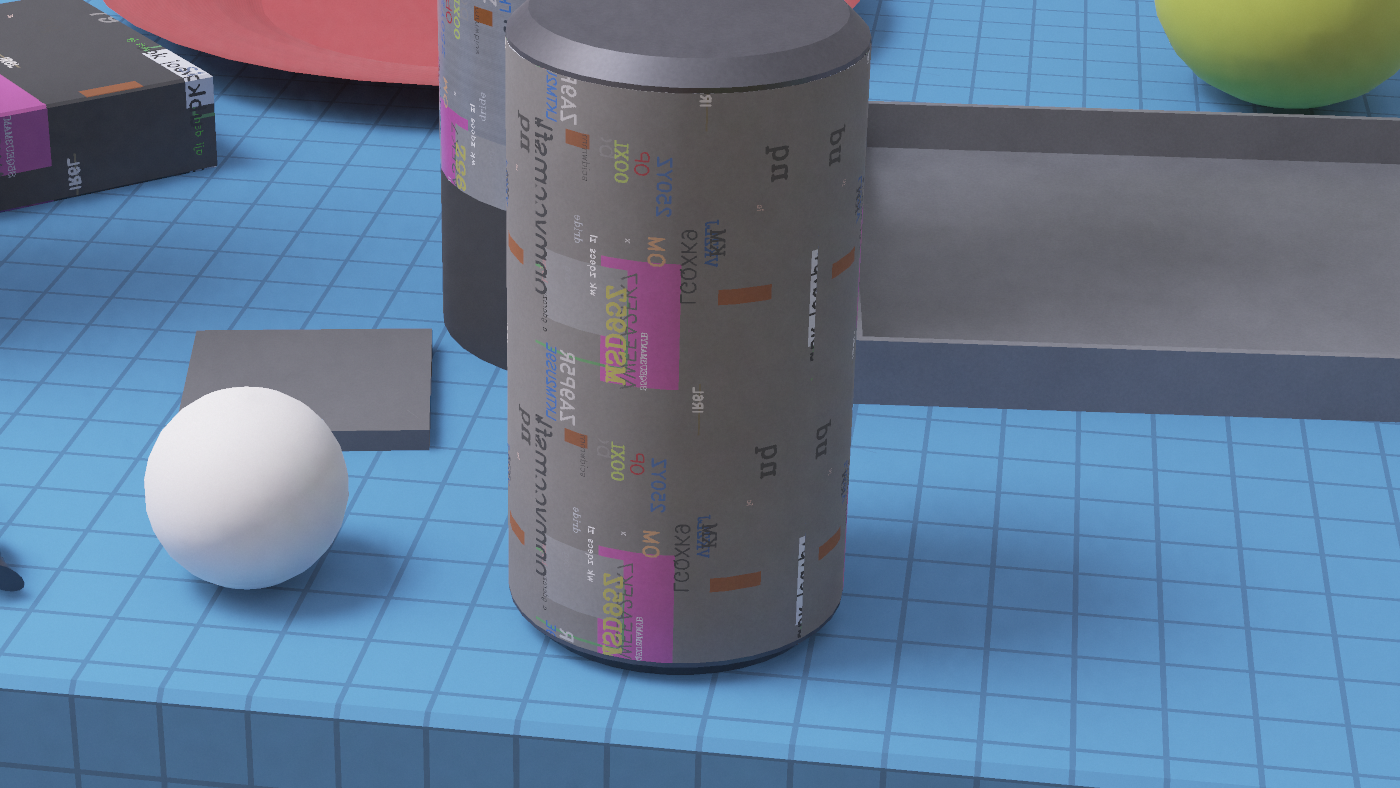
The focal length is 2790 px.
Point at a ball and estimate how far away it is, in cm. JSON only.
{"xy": [246, 487], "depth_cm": 53.0}
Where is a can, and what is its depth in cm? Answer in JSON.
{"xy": [682, 322], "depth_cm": 49.2}
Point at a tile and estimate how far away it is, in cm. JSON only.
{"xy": [329, 378], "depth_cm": 63.2}
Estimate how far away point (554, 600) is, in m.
0.526
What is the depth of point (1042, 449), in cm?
61.9
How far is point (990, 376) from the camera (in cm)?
63.4
